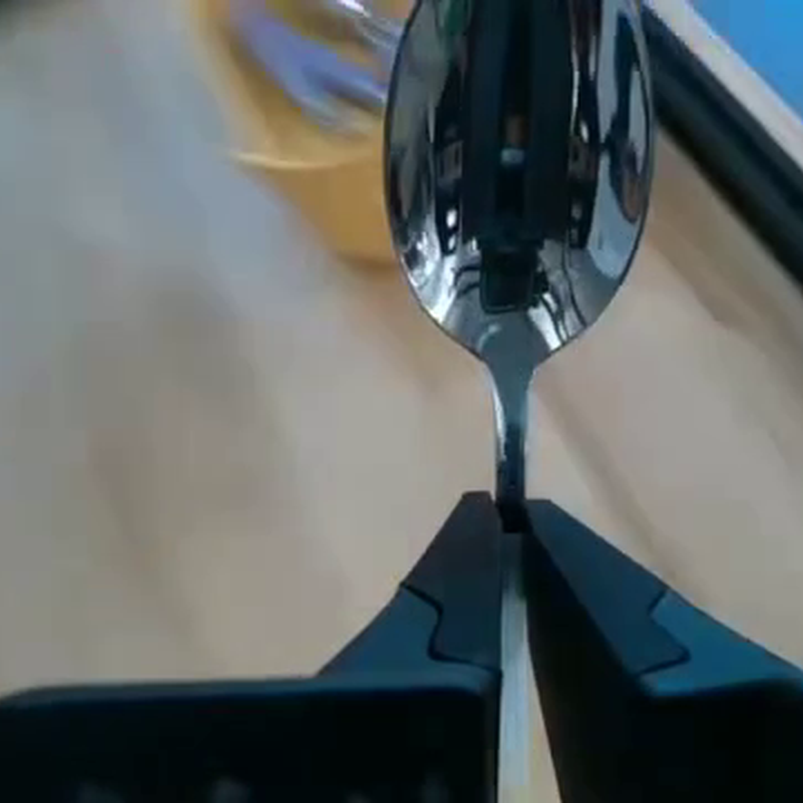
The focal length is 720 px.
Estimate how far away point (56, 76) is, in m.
0.356
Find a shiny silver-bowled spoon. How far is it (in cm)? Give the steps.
Location: (514, 181)
Opposite edges: (404, 266), (627, 266)
Apparent size = 627 - 404 = 223 px
Actual size ≈ 3.2 cm
Depth = focal length * actual size / apparent size = 720 * 3.2 / 223 = 10.3 cm
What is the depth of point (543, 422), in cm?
24.6
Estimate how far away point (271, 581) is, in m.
0.245
